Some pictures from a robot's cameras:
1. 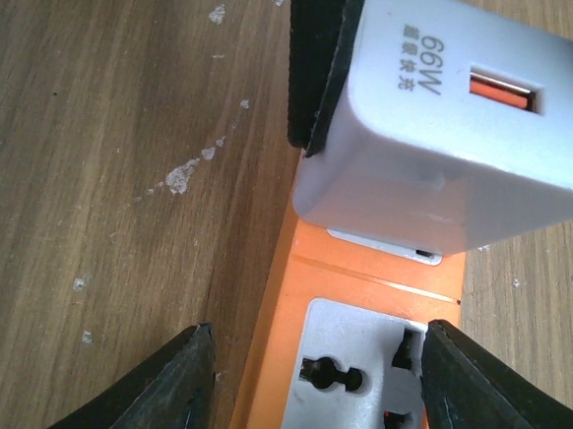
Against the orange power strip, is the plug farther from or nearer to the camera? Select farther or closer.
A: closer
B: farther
A: closer
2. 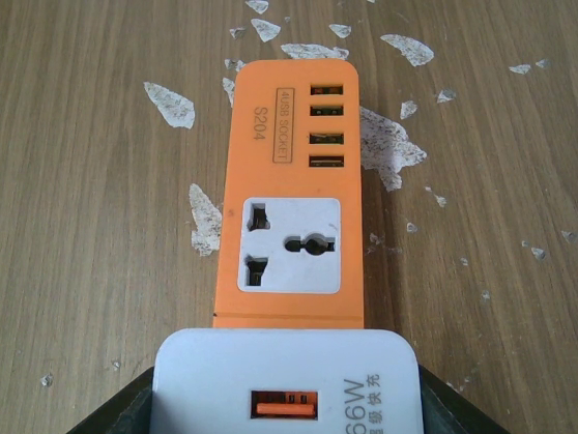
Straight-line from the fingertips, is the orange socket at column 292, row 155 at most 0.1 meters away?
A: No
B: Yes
B: Yes
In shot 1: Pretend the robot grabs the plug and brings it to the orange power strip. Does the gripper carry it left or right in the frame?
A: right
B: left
B: left
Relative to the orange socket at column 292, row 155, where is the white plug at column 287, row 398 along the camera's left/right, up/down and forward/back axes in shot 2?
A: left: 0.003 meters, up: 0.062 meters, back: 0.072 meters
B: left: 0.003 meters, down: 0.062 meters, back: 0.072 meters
B: left: 0.003 meters, down: 0.062 meters, back: 0.072 meters
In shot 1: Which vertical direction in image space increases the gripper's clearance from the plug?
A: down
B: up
A: down
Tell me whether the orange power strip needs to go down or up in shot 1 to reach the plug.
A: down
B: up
B: up
